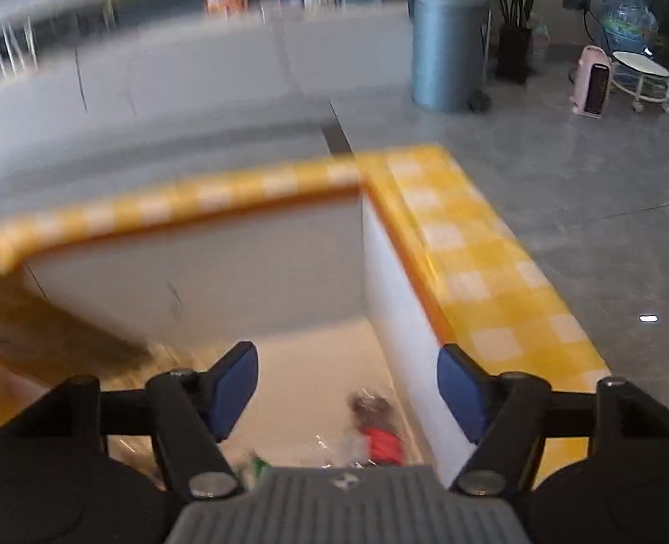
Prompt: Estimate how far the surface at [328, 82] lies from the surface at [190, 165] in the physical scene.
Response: 1.8 feet

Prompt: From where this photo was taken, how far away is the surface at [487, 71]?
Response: 5.2 feet

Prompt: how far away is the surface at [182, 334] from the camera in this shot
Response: 0.9 feet

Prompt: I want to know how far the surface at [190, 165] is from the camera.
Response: 4.0 feet

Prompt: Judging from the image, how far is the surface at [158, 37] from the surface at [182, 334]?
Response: 4.4 feet

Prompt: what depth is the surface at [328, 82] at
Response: 4.8 feet

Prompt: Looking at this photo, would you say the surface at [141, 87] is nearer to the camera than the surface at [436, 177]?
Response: No

